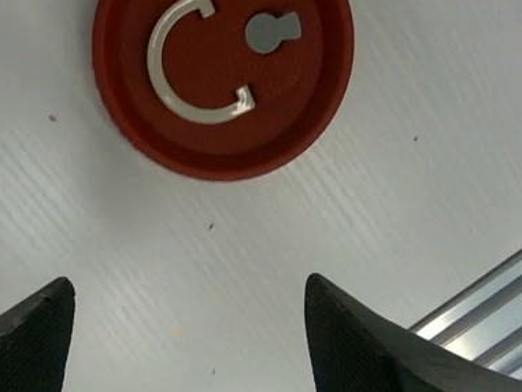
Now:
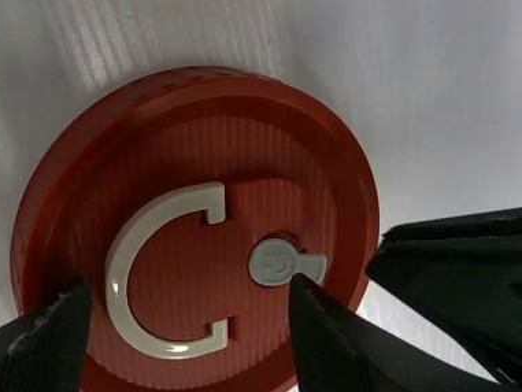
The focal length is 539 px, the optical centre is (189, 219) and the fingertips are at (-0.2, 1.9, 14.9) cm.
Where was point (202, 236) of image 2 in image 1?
[203, 28]
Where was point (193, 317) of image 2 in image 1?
[221, 88]
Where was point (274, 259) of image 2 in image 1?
[262, 32]
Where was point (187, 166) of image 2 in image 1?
out of view
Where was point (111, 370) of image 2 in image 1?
[181, 144]
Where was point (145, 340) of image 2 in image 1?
[195, 112]
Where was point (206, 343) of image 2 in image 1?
[238, 107]
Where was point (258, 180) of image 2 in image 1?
out of view
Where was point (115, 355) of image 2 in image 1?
[179, 131]
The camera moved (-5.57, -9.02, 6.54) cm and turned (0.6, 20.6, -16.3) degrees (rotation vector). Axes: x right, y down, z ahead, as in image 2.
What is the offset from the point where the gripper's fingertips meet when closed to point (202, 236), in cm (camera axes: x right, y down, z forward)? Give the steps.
In image 1: (203, 28)
Lens distortion: small
With the camera's turn undone = (203, 28) rotated by (-0.6, -20.6, 16.3) degrees = (62, 11)
Disparity in y = 11 − 236 = -225 px
Pixels from centre = 11 − 219 = -208 px
Depth = (focal length × move down − pixels from centre × move ahead) ÷ disparity = (539 × (-9.02) − (-208) × 6.54) ÷ (-225) = (-4861.78 − (-1360.32)) ÷ (-225) = -3501.46 ÷ (-225) = 15.6 cm
Right of the camera = (x − centre x) × depth ÷ focal length = (202 − 189) × 15.6 ÷ 539 = 0.4 cm
Down from the camera = (y − centre y) × depth ÷ focal length = (236 − 219) × 15.6 ÷ 539 = 0.5 cm
From the fingertips = (right, down, depth) − fingertips = (0.4, 0.5, 15.6) − (-0.2, 1.9, 14.9) = (0.6, -1.4, 0.7) cm
Would the fingertips close on that exact spot? maybe
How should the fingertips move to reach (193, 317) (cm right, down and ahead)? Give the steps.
In image 1: (221, 88)
Lens distortion: small
With the camera's turn undone = (221, 88) rotated by (-0.6, -20.6, 16.3) degrees = (62, 76)
Disparity in y = 76 − 317 = -241 px
Pixels from centre = 76 − 219 = -143 px
Depth = (focal length × move down − pixels from centre × move ahead) ÷ disparity = (539 × (-9.02) − (-143) × 6.54) ÷ (-241) = (-4861.78 − (-935.22)) ÷ (-241) = -3926.56 ÷ (-241) = 16.3 cm
Right of the camera = (x − centre x) × depth ÷ focal length = (193 − 189) × 16.3 ÷ 539 = 0.1 cm
Down from the camera = (y − centre y) × depth ÷ focal length = (317 − 219) × 16.3 ÷ 539 = 3.0 cm
From the fingertips = (right, down, depth) − fingertips = (0.1, 3.0, 16.3) − (-0.2, 1.9, 14.9) = (0.3, 1.1, 1.4) cm
Would the fingertips close on that exact spot? maybe
